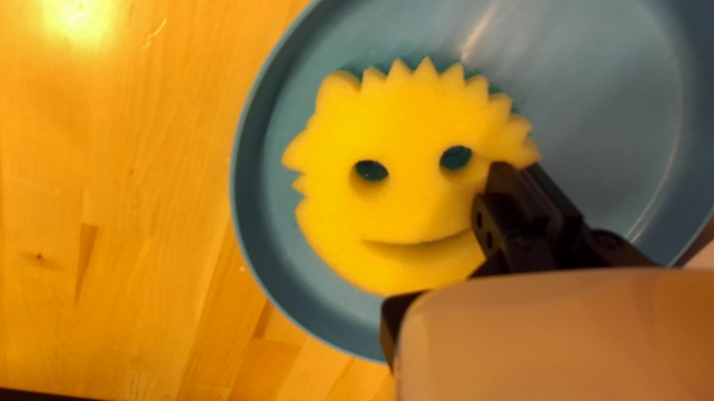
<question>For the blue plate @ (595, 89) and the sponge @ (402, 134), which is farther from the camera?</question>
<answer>the blue plate</answer>
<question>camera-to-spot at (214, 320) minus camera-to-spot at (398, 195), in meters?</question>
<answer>0.093 m</answer>
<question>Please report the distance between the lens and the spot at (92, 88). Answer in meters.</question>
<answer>0.172 m</answer>
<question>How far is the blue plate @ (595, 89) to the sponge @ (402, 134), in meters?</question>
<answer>0.113 m</answer>
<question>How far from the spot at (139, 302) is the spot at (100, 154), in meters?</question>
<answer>0.097 m</answer>
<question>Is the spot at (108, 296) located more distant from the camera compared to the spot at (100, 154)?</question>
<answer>yes</answer>
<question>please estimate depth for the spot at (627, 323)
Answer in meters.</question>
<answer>0.068 m</answer>
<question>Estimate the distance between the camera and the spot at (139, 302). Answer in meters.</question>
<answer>0.237 m</answer>
